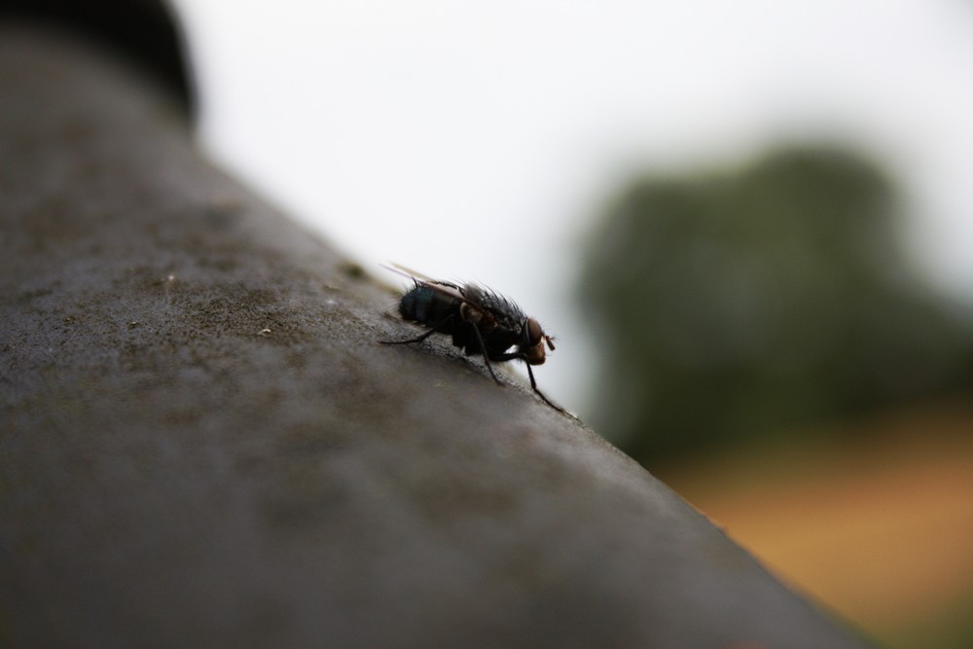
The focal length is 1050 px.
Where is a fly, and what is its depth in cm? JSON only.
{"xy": [475, 323], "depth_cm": 6.7}
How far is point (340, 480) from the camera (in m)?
0.04
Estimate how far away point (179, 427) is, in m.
0.04
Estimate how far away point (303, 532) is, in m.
0.04
